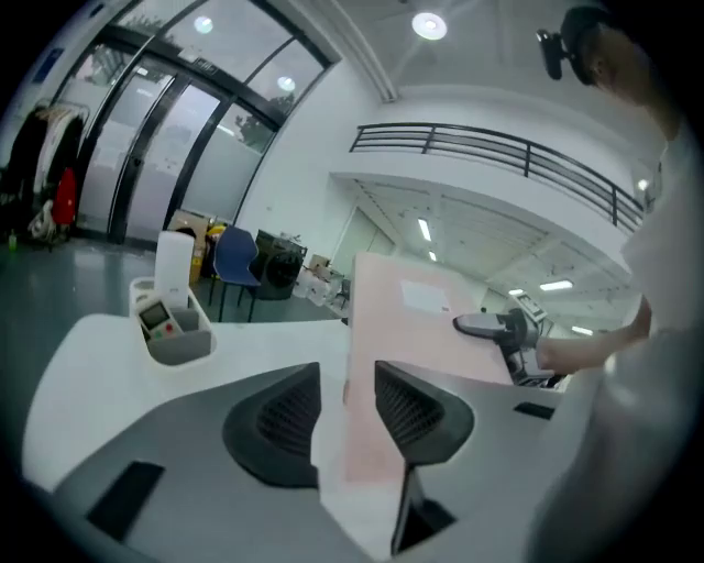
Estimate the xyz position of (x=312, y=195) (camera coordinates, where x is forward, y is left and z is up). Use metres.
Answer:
(2.951, 0.659, 1.679)

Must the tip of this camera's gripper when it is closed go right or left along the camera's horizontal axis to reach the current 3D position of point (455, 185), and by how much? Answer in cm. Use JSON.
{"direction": "right", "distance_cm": 137.8}

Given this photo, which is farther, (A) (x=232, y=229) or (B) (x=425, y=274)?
(A) (x=232, y=229)

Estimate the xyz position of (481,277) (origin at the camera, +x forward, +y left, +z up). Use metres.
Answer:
(4.794, -4.592, 0.154)

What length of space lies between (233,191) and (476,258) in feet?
19.39

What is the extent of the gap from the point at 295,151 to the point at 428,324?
10.511 ft

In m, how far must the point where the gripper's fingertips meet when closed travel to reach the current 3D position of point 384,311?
0.13

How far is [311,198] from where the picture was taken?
2969mm

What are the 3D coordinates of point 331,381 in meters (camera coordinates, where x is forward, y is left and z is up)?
(0.272, 0.028, -0.178)

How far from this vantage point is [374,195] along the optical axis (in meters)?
3.79

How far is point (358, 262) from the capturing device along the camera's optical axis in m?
0.29

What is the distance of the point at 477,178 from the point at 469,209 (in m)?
0.91

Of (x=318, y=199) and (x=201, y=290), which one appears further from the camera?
(x=318, y=199)

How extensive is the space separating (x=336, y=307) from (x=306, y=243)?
165.0cm

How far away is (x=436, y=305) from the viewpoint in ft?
0.83

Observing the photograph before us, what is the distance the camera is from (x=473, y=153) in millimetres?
1719

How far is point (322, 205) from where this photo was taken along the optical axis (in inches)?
127.13

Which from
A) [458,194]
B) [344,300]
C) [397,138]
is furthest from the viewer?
[344,300]

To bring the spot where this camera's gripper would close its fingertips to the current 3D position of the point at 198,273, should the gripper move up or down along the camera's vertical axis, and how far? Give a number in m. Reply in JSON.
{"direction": "up", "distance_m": 0.158}

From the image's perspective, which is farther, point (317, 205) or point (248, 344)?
point (317, 205)

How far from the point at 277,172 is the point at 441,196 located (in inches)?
108.35

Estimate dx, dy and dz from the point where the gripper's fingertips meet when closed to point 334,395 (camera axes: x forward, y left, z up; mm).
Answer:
(129, 28, -131)

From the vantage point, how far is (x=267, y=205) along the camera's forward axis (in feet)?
7.95

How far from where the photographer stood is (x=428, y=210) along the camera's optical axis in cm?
317.4

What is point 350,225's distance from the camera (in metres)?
4.27

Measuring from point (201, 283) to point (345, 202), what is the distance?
10.740 ft

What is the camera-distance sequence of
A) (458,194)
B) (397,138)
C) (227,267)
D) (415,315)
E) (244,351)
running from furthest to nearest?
1. (397,138)
2. (458,194)
3. (227,267)
4. (244,351)
5. (415,315)
